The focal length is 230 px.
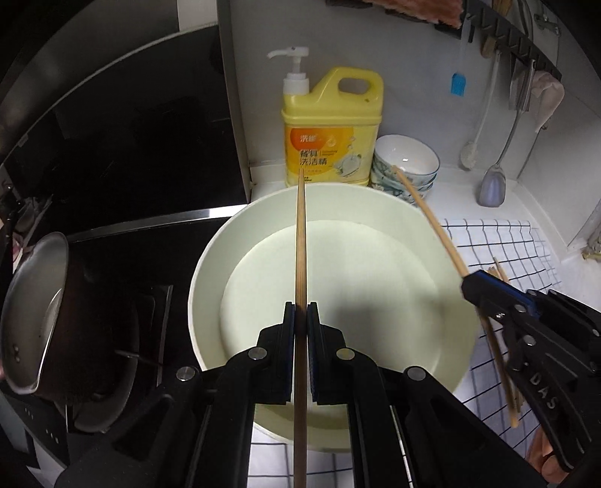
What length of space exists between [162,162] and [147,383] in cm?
30.3

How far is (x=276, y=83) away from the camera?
0.286m

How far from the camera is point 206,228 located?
35.3 centimetres

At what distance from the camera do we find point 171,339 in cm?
24.0

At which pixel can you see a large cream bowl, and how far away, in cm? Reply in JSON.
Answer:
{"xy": [443, 263], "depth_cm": 24.2}

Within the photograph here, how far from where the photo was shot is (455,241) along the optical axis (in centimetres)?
32.8

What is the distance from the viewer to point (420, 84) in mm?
283

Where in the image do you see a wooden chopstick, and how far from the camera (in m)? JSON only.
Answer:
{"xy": [301, 240], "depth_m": 0.160}

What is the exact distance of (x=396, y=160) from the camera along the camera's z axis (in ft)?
1.115

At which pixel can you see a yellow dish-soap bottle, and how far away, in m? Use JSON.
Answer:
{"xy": [332, 128], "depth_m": 0.270}

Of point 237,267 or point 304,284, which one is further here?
point 237,267

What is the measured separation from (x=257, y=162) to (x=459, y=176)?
0.458 metres

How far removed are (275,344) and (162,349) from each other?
0.236 metres

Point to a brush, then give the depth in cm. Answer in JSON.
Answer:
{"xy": [458, 84], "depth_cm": 22.3}

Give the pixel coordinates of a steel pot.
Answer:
(34,312)

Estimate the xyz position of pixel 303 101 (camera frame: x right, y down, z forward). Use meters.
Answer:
(0.003, -0.187, 0.244)

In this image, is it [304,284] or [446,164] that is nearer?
[304,284]

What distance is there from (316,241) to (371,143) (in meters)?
0.167

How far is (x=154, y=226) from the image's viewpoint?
14.27 inches

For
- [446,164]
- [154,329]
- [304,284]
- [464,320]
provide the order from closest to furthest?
[304,284] → [464,320] → [154,329] → [446,164]

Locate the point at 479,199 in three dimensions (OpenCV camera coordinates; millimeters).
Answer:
(398, -115, 390)

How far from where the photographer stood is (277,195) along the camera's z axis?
10.87 inches
